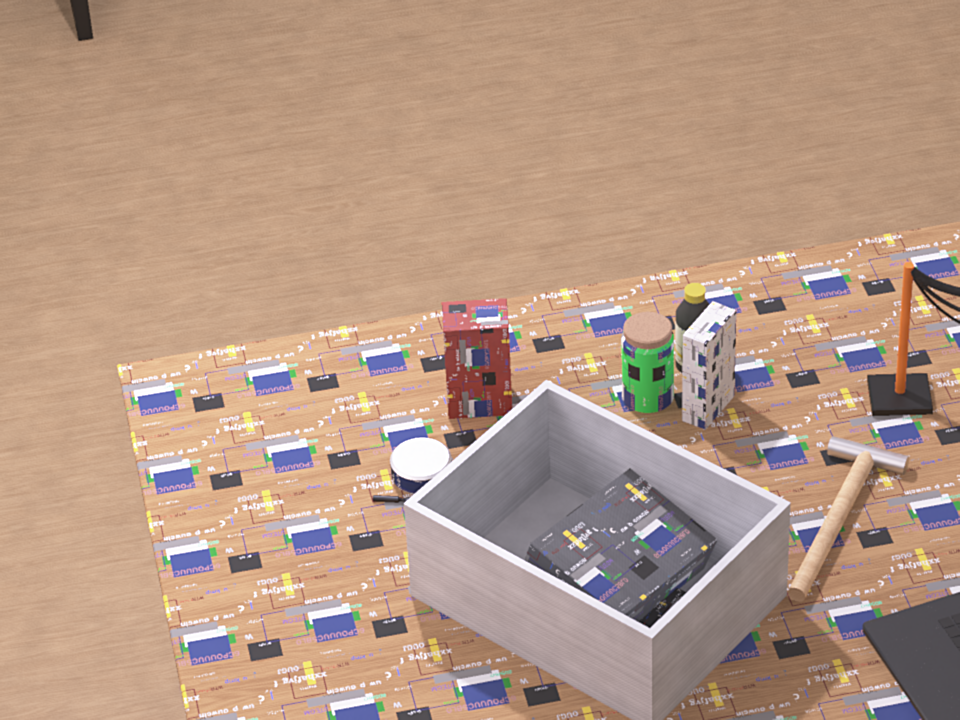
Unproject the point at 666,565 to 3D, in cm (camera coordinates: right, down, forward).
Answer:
(24.4, 26.8, 402.8)

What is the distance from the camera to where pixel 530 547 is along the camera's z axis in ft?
13.121

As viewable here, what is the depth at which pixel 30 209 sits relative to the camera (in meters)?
6.007

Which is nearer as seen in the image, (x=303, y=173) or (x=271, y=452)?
(x=271, y=452)

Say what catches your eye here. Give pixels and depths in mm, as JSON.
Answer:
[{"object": "box", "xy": [624, 547], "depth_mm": 4031}, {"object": "hammer", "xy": [843, 504], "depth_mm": 4176}]

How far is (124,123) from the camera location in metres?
6.206

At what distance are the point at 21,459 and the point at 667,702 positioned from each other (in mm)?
1890

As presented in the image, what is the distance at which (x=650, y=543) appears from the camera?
4047 mm

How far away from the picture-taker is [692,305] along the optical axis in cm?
435.1

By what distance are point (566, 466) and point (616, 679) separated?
419mm

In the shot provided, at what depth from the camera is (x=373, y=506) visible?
4244 millimetres

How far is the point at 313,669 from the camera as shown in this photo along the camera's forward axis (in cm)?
401.8

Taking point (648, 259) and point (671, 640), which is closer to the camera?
point (671, 640)

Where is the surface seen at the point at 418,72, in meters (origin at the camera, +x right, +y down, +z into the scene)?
(-0.126, -0.587, 6.299)

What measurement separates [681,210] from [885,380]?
62.77 inches

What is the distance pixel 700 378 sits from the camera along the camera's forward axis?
168.39 inches

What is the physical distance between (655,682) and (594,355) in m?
0.728

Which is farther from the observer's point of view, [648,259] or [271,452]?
[648,259]
